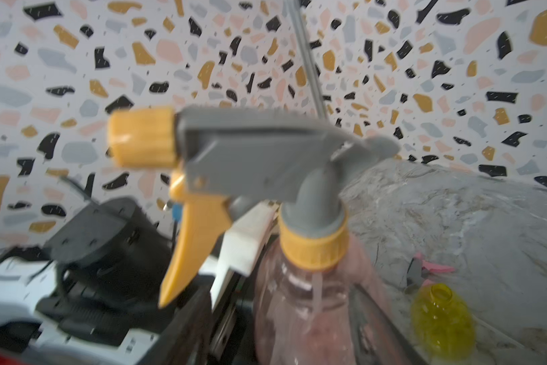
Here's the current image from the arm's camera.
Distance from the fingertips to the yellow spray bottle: 14.5 in.
